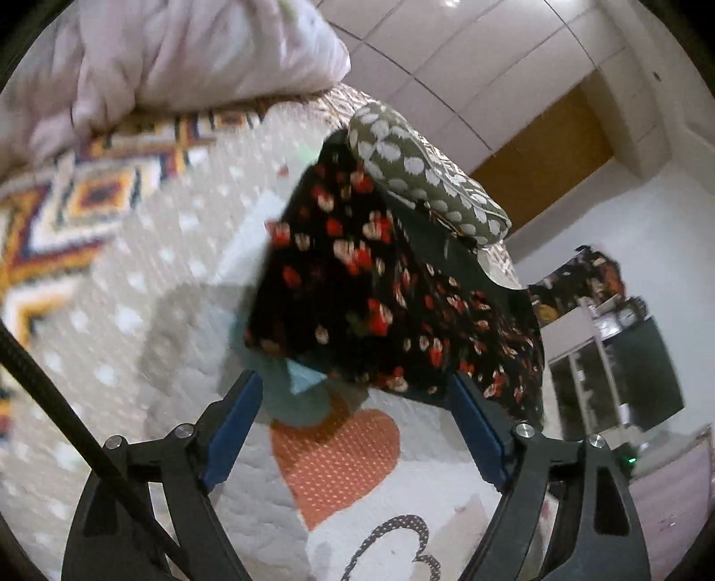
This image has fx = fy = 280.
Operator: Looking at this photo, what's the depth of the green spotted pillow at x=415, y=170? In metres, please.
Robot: 0.426
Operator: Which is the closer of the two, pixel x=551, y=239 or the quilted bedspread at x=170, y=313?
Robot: quilted bedspread at x=170, y=313
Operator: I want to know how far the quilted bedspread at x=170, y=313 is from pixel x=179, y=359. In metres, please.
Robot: 0.031
